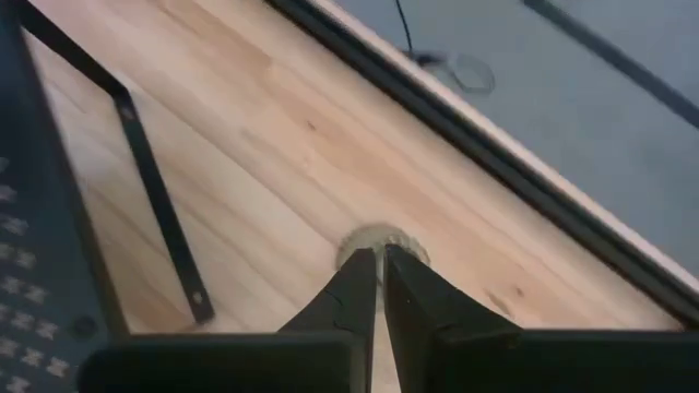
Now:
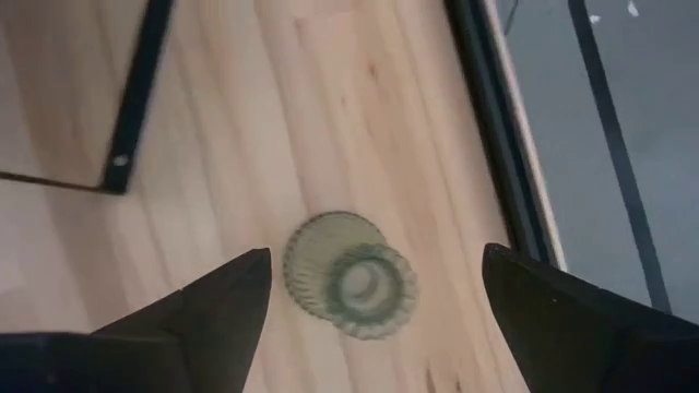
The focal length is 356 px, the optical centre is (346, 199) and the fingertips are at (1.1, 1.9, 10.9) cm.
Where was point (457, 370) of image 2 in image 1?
[514, 283]
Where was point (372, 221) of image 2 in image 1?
[381, 222]
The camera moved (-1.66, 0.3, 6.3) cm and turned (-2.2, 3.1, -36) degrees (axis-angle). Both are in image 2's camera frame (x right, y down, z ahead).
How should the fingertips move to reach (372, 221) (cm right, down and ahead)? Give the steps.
Same point in image 1: (381, 222)
Lens distortion: small
Without the rotation = (381, 222) rotated by (2.2, -3.1, 36) degrees = (347, 219)
Parallax in x = 347 - 372 = -25 px
Pixels from centre = 347 - 346 = 1 px
Depth = (focal length * move right - pixels from centre * move ahead) / parallax = (356 * (-1.66) - 1 * 6.3) / (-25) = (-590.96 - 6.3) / (-25) = -597.26 / (-25) = 23.9 cm
Right of the camera = (x - centre x) * depth / focal length = (372 - 346) * 23.9 / 356 = 1.7 cm
Down from the camera = (y - centre y) * depth / focal length = (221 - 199) * 23.9 / 356 = 1.5 cm
Offset = (right, down, depth) - fingertips = (1.7, 1.5, 23.9) - (1.1, 1.9, 10.9) = (0.6, -0.4, 13.0) cm
Is that point where the fingertips would close? no
